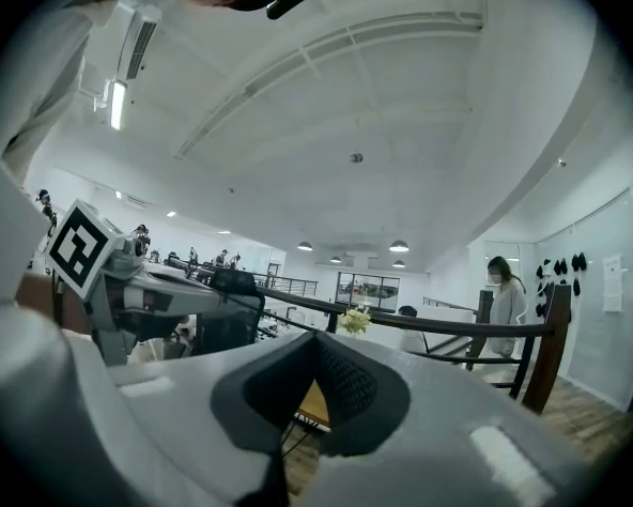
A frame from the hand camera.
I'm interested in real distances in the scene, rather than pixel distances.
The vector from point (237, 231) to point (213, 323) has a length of 4.83 m.
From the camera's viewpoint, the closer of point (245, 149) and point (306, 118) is point (306, 118).
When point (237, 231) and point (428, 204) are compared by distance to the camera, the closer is point (428, 204).
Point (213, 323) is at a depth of 0.98 m.
